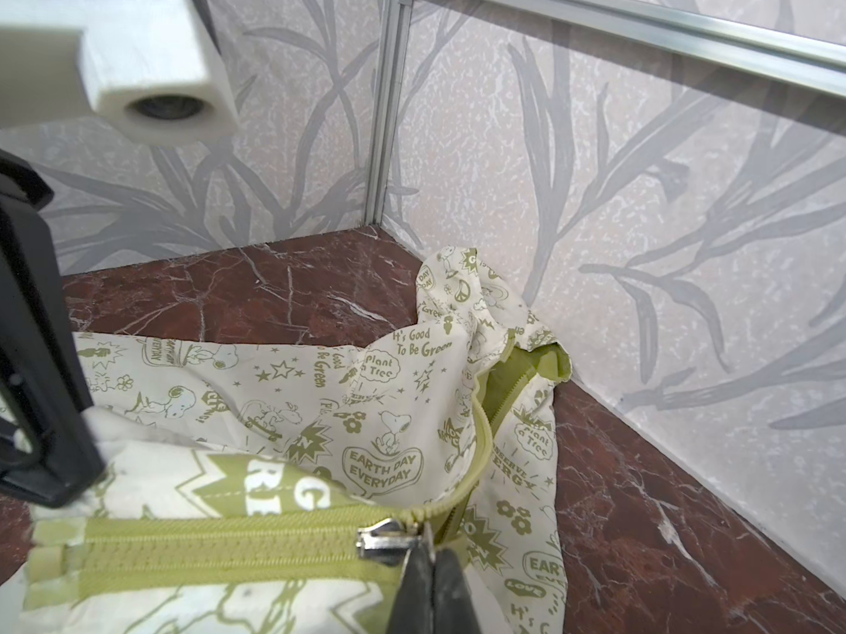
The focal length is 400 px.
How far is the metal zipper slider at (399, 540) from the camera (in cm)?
10.5
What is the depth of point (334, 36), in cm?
62.5
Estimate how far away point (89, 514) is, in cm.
11.2
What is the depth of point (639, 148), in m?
0.47
